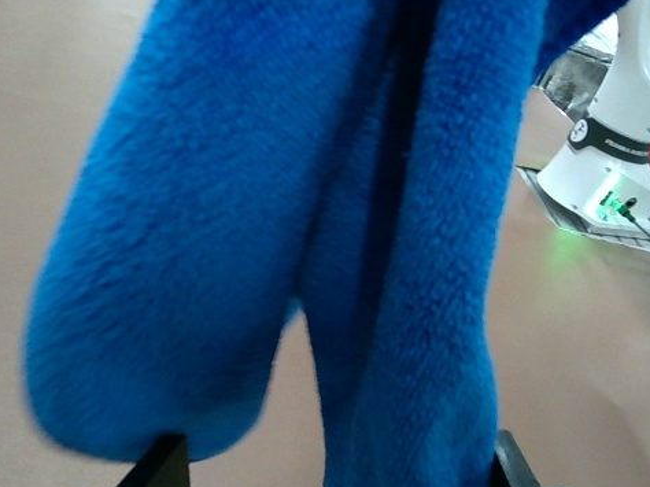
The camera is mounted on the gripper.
Up or down from the gripper's aim in the wrist cam: how far to the towel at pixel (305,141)? I need it in cm. Count down as positive. -> -8.8
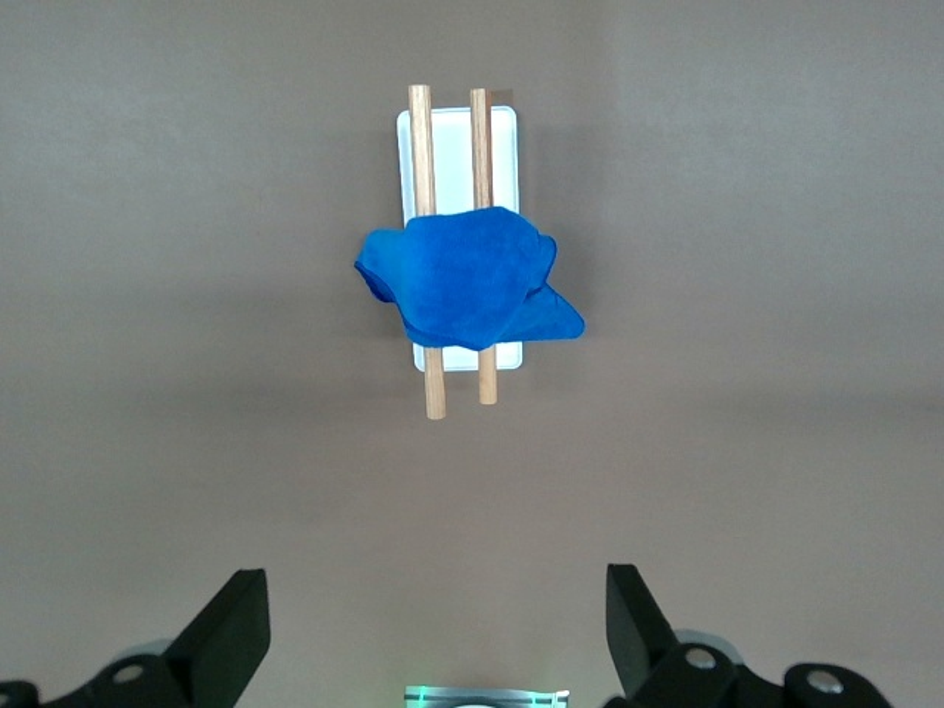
Up or down from the gripper's aim in the wrist cam: how far to the towel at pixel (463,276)? I need it in cm. Positive means down. -> -10.0
